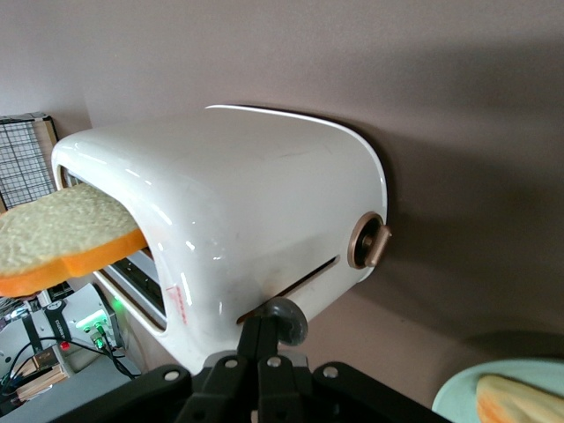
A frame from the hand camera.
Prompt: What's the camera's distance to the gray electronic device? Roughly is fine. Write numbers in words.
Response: thirty-nine inches

